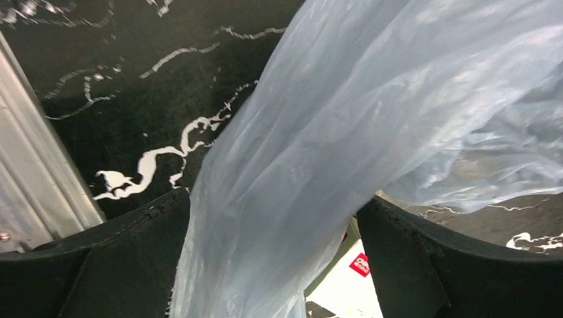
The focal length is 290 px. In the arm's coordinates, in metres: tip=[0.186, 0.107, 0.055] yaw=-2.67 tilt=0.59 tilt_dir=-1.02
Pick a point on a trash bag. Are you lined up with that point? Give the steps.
Trash bag: at (394, 77)
Spot straight below the gripper: (274, 177)
Error right in the picture ≈ 0.068 m
Error up in the picture ≈ 0.060 m
Picture right, in the arm's axes = (cos(yaw), sin(yaw)) = (cos(-2.67), sin(-2.67)) = (-0.891, -0.454)
Picture up, in the arm's axes = (-sin(yaw), cos(yaw)) = (0.454, -0.891)
Move = error right × picture right + error up × picture up = 0.068 × (-0.891, -0.454) + 0.060 × (0.454, -0.891) = (-0.033, -0.084) m
New position = tip + move = (0.186, 0.107) + (-0.033, -0.084) = (0.153, 0.023) m
Length of the move = √((-0.033)² + (-0.084)²) = 0.090 m
Lined up (within 0.02 m)? 0.090 ≥ 0.02, so no
